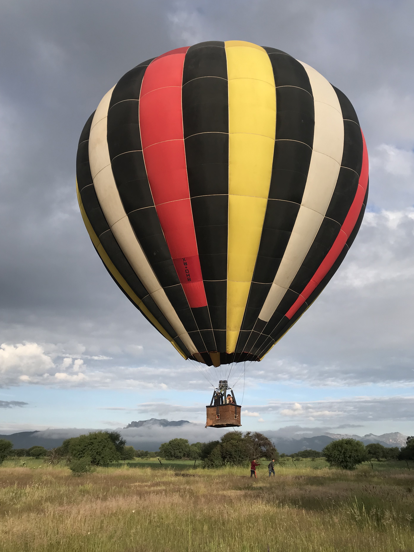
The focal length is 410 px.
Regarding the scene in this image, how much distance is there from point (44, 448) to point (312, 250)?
75076mm

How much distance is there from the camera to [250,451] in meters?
33.6

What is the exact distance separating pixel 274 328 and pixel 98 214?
8060 millimetres

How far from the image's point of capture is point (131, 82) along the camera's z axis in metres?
15.8

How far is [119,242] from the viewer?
49.8 feet

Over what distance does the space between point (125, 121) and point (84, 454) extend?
2631 centimetres

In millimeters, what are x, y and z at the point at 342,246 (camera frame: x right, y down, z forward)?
(5458, -1194, 16391)

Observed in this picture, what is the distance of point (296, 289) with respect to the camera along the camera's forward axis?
15.2 meters

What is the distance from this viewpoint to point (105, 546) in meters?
7.79

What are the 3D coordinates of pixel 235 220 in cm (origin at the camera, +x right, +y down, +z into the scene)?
(98, -187, 1374)

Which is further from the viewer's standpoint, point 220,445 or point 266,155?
point 220,445

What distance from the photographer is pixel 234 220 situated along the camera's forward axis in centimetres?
1374

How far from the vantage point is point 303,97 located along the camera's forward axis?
14873 mm

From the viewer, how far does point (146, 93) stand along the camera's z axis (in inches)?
591

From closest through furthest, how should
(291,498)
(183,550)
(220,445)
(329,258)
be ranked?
(183,550) → (291,498) → (329,258) → (220,445)

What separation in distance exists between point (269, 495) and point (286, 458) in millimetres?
40710

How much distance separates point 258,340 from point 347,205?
6178mm

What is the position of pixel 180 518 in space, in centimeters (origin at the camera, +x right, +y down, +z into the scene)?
(-67, 610, 1017)

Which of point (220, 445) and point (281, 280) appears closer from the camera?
point (281, 280)

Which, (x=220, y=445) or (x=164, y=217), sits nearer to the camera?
(x=164, y=217)

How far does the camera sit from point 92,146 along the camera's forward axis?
51.5 feet

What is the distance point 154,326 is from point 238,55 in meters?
11.0

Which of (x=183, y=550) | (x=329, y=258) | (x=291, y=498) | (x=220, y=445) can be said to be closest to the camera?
(x=183, y=550)
